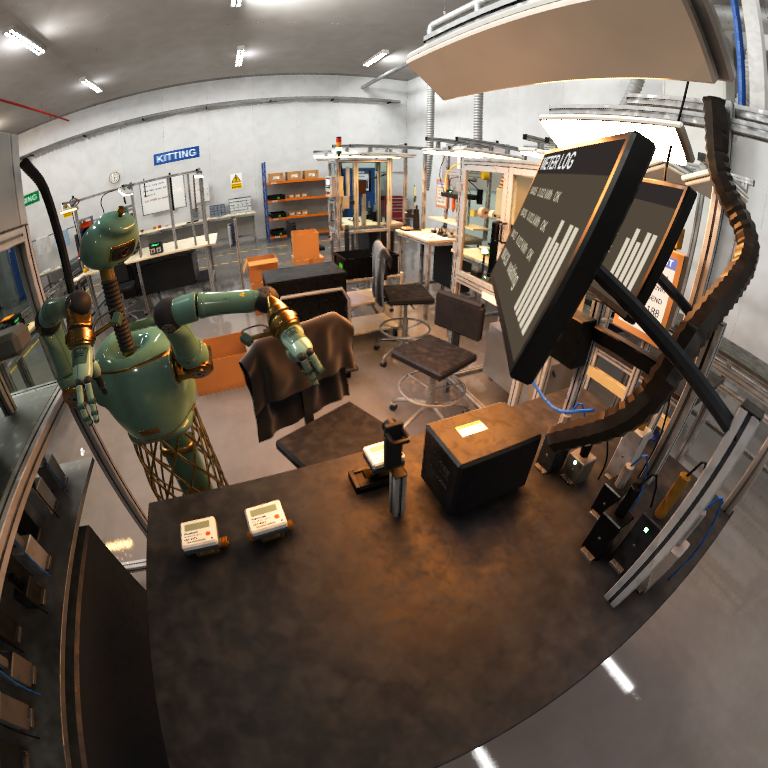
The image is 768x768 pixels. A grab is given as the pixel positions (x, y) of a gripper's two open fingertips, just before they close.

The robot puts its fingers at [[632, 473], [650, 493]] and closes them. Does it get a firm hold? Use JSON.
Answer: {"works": true}

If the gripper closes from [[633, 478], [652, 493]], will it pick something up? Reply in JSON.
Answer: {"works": true}

